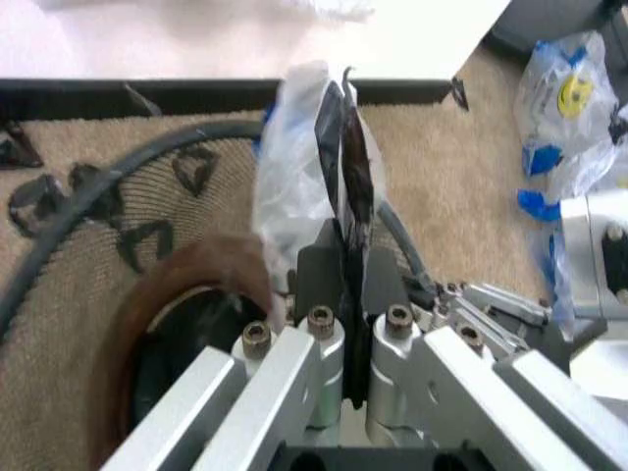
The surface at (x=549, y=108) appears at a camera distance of 713 millimeters.
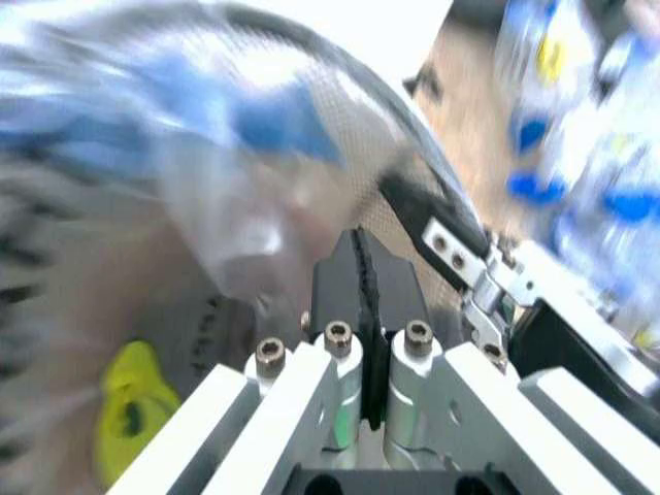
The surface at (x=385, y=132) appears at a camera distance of 174 millimeters.
